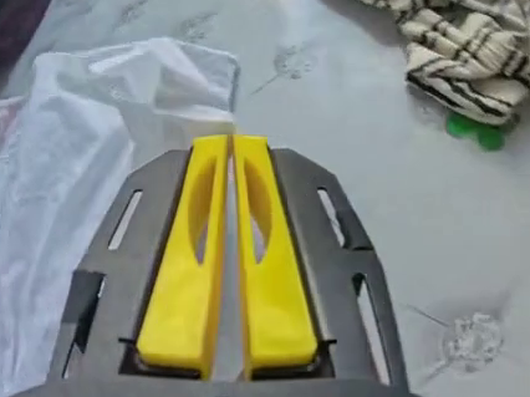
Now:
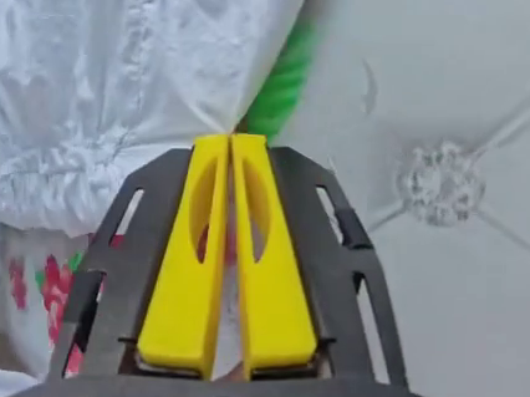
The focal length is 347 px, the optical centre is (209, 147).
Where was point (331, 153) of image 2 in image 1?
hidden
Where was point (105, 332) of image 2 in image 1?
on the gripper
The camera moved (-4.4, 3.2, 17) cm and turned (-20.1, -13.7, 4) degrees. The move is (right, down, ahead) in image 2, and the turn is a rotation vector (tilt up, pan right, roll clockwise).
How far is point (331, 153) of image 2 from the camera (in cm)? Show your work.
Same point in image 1: hidden, so can't triangulate
Depth ≈ 16.3 cm
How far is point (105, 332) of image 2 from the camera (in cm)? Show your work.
Same point in image 1: it moves with the camera, so can't triangulate
Depth ≈ 6.1 cm
